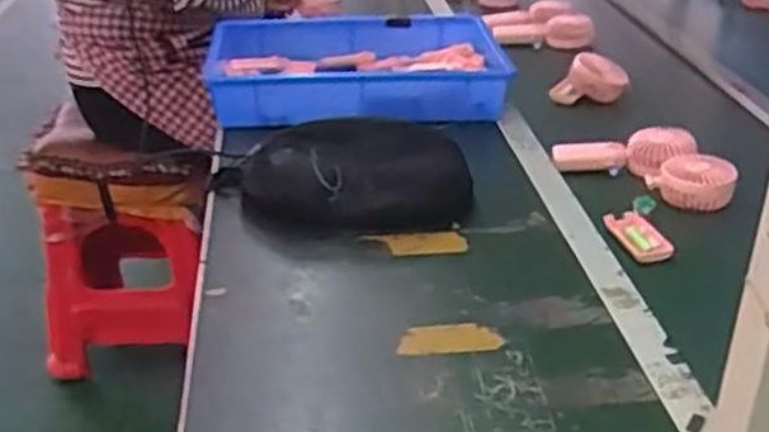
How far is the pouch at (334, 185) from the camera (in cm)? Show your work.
Edge pixels: (225, 184), (471, 174)
Physical size ≈ 28.2 cm
Apparent size = √((471 − 225)² + (184 − 174)²) = 246 px
Focal length ≈ 880 px
Distance = focal length × physical size ÷ apparent size = 880 × 28.2 ÷ 246 = 100.9 cm
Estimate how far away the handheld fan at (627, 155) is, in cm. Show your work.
Edge pixels: (556, 168), (696, 142)
Physical size ≈ 18.5 cm
Apparent size = √((696 − 556)² + (168 − 142)²) = 142 px
Distance = focal length × physical size ÷ apparent size = 880 × 18.5 ÷ 142 = 114.6 cm
